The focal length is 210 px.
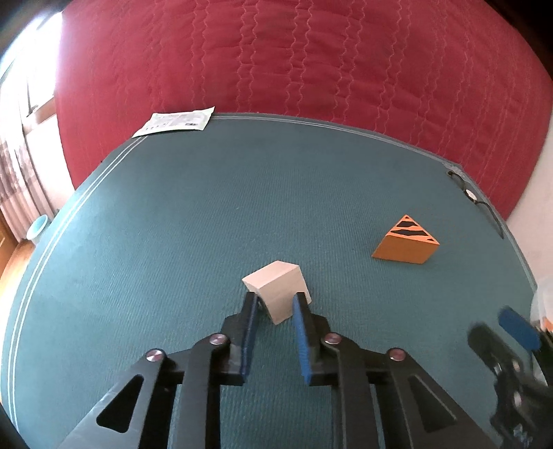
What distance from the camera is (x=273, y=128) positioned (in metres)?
0.323

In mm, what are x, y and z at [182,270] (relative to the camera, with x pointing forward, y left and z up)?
(143, 69, -19)

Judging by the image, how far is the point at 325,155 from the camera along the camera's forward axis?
276 mm

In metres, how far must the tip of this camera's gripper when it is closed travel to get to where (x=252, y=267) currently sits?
0.033

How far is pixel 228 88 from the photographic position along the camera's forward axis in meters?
0.341

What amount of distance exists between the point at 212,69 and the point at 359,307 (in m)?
0.467

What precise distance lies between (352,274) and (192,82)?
45.7 centimetres

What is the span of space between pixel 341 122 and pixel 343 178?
0.242m

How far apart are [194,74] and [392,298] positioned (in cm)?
49.4

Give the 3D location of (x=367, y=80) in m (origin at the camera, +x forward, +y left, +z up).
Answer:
(0.314, -0.184, 0.334)

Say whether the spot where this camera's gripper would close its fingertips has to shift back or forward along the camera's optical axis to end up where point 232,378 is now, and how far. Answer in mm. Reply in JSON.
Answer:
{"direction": "back", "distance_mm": 67}

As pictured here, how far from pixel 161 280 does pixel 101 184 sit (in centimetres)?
19.7

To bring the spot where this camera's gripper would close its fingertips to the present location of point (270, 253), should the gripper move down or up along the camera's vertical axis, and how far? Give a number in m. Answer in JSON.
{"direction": "up", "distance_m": 0.027}

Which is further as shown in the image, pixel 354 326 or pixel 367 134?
pixel 367 134

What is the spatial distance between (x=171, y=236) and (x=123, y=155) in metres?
0.222

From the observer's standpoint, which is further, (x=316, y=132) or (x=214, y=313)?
(x=316, y=132)

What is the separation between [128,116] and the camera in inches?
13.84

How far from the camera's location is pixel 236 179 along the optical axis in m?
0.218

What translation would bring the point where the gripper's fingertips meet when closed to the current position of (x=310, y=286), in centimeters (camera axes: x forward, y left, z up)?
(1.4, -2.3, 0.5)

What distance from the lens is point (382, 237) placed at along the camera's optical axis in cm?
18.3

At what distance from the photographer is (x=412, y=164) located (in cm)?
31.0

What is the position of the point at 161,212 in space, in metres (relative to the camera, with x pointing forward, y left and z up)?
(0.179, 0.109, 0.029)

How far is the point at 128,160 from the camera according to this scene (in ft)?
0.794

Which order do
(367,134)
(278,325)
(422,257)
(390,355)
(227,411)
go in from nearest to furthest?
(390,355), (227,411), (278,325), (422,257), (367,134)

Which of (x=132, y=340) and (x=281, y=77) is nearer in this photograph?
(x=132, y=340)

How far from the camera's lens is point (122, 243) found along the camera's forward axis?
151 millimetres

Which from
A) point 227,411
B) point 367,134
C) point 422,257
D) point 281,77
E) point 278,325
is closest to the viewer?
point 227,411
